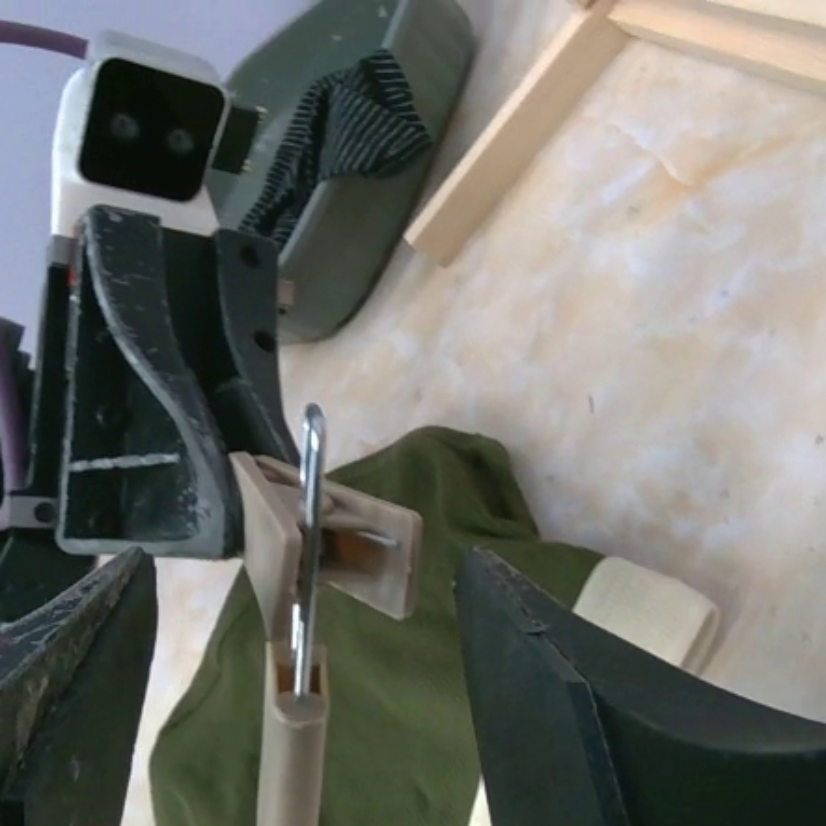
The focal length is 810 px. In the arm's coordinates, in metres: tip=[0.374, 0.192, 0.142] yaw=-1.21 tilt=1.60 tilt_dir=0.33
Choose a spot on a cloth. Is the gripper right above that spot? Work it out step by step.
Cloth: at (401, 772)
Where the gripper would land: (312, 564)
Offset right in the image ≈ -0.107 m, after correcting for the viewing angle (in raw pixels, the point is right of the landing spot)
Offset up in the image ≈ 0.023 m, after correcting for the viewing angle (in raw pixels, the point is below the landing spot)
Image right, in the arm's axes = (cos(yaw), sin(yaw)) = (cos(-1.21), sin(-1.21)) = (0.353, -0.936)
Image up, in the arm's axes = (-sin(yaw), cos(yaw)) = (0.936, 0.353)
Move = offset right × image right + offset up × image up = -0.107 × (0.353, -0.936) + 0.023 × (0.936, 0.353) = (-0.016, 0.108) m
Goal = tip + move = (0.374, 0.192) + (-0.016, 0.108) = (0.358, 0.300) m
Distance to move = √((-0.016)² + 0.108²) = 0.109 m
Lined up (within 0.02 m)? 0.109 ≥ 0.02, so no
